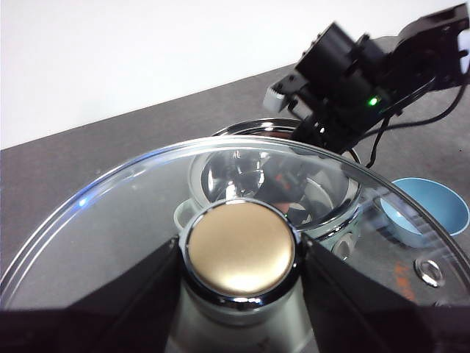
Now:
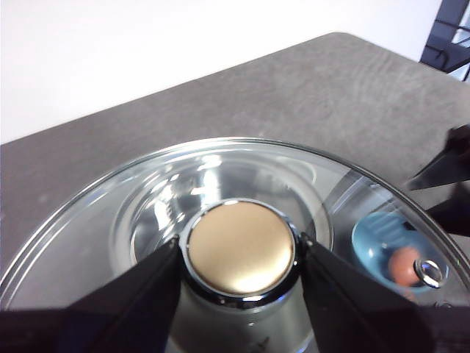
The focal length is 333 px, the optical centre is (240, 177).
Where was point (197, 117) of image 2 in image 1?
[254, 105]
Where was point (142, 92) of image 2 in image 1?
[208, 84]
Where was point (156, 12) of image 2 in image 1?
[225, 16]
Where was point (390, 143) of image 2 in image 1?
[431, 132]
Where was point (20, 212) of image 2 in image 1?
hidden
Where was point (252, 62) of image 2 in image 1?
hidden
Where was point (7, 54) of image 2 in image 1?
[108, 46]
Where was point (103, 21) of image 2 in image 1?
[183, 22]
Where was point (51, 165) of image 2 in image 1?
[135, 138]
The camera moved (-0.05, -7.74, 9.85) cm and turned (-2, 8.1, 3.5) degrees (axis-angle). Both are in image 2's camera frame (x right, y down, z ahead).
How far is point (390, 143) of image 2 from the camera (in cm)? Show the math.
In image 1: (431, 132)
Lens distortion: small
With the camera's turn undone = (431, 132) rotated by (2, -8.1, -3.5) degrees = (370, 114)
Shift in y = 114 - 143 = -29 px
Pixels from centre = 114 - 177 = -63 px
Depth = (focal length * move down - pixels from centre * move ahead) / shift = (333 * (-7.74) - (-63) * 9.85) / (-29) = (-2577.42 - (-620.55)) / (-29) = -1956.87 / (-29) = 67.5 cm
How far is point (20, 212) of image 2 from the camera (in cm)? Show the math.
In image 1: hidden, so can't triangulate
Depth by eye ~ 56.1 cm
